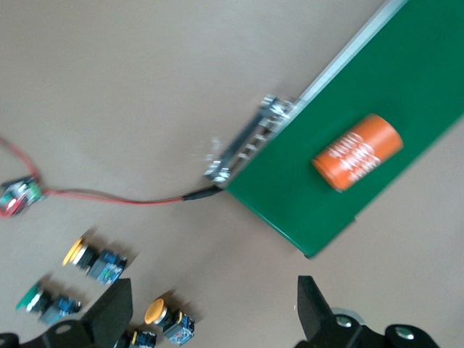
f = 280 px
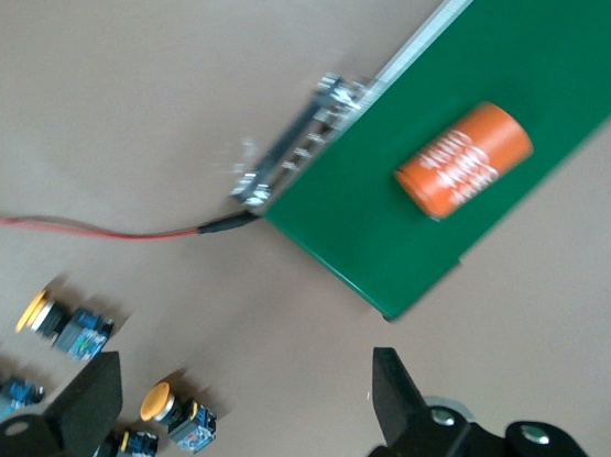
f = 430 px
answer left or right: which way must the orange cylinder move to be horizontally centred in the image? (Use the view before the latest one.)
left

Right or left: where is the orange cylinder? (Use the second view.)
right

